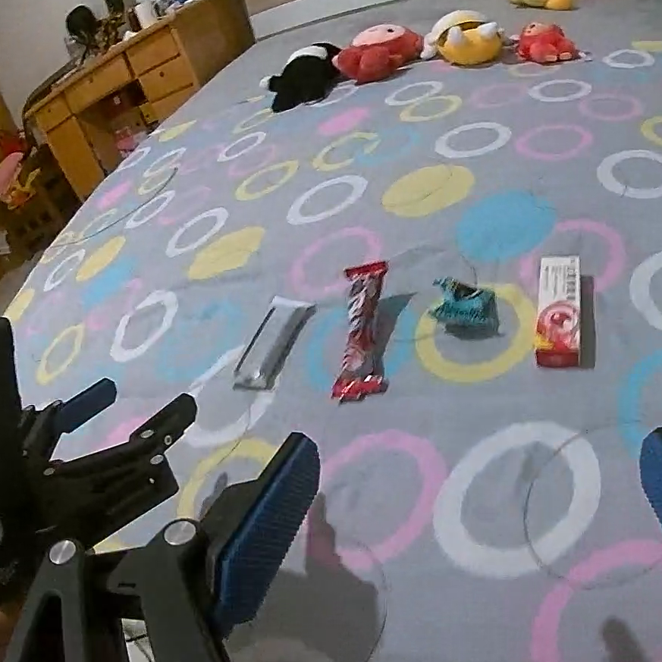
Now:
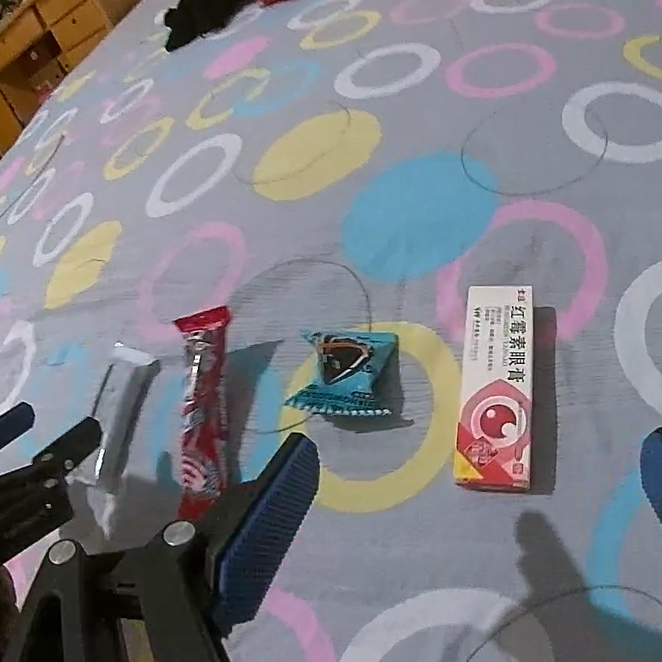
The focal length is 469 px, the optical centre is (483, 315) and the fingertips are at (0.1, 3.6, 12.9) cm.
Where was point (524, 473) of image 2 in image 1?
[577, 346]
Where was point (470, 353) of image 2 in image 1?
[543, 288]
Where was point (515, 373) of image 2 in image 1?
[570, 297]
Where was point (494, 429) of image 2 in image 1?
[558, 322]
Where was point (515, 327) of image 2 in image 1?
[569, 276]
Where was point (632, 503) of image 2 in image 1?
[645, 375]
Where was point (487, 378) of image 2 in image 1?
[554, 299]
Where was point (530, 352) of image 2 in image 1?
[579, 291]
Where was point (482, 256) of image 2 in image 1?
[546, 248]
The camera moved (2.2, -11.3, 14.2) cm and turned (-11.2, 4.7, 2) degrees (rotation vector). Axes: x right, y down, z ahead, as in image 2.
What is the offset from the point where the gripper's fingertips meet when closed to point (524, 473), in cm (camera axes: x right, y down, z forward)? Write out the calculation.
Same point in image 1: (577, 346)
Lens distortion: small
Without the rotation = (577, 346) rotated by (11.2, -4.7, -2) degrees = (537, 251)
Shift in y = 251 - 473 = -222 px
Pixels from centre = 251 - 315 = -64 px
Depth = (focal length * move down - pixels from centre * move ahead) / shift = (469 * (-11.3) - (-64) * 14.2) / (-222) = (-5299.7 - (-908.8)) / (-222) = -4390.9 / (-222) = 19.8 cm
Right of the camera ≈ 1.8 cm
Down from the camera ≈ 7.0 cm
From the fingertips = (right, down, depth) - fingertips = (1.8, 7.0, 19.8) - (0.1, 3.6, 12.9) = (1.7, 3.4, 6.9) cm
Between the fingers? no
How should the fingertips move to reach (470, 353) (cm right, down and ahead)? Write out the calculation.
Same point in image 1: (543, 288)
Lens distortion: small
Without the rotation = (543, 288) rotated by (11.2, -4.7, -2) degrees = (503, 193)
Shift in y = 193 - 353 = -160 px
Pixels from centre = 193 - 315 = -122 px
Depth = (focal length * move down - pixels from centre * move ahead) / shift = (469 * (-11.3) - (-122) * 14.2) / (-160) = (-5299.7 - (-1732.4)) / (-160) = -3567.3 / (-160) = 22.3 cm
Right of the camera = (x - centre x) * depth / focal length = (470 - 483) * 22.3 / 469 = -0.6 cm
Down from the camera = (y - centre y) * depth / focal length = (353 - 315) * 22.3 / 469 = 1.8 cm
From the fingertips = (right, down, depth) - fingertips = (-0.6, 1.8, 22.3) - (0.1, 3.6, 12.9) = (-0.7, -1.8, 9.4) cm
Between the fingers? no
